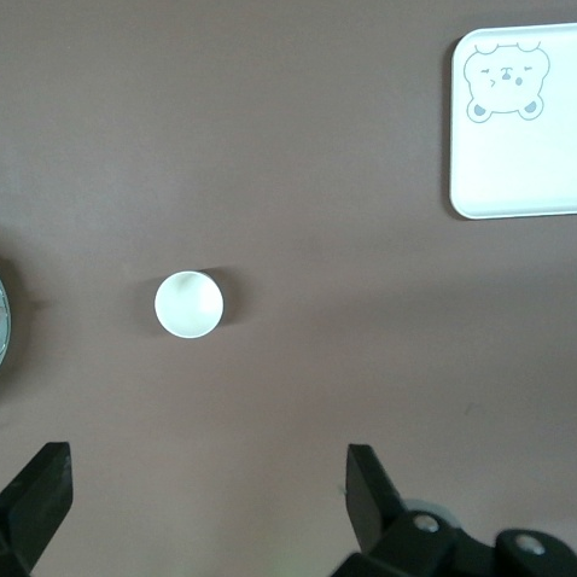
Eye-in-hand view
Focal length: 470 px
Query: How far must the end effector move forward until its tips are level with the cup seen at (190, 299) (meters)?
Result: 0.428 m
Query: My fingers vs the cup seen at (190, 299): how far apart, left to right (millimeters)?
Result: 51 mm left
